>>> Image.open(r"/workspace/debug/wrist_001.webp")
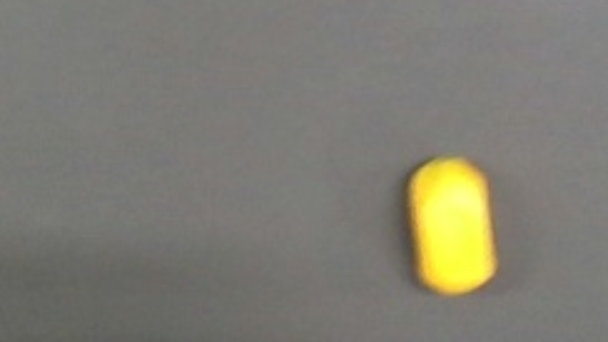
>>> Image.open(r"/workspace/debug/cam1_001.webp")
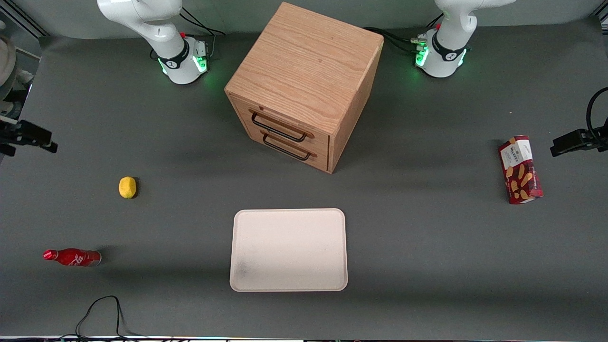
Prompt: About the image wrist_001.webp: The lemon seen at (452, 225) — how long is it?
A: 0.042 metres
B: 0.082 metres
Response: B

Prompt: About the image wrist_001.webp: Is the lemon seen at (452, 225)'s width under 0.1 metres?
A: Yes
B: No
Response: A

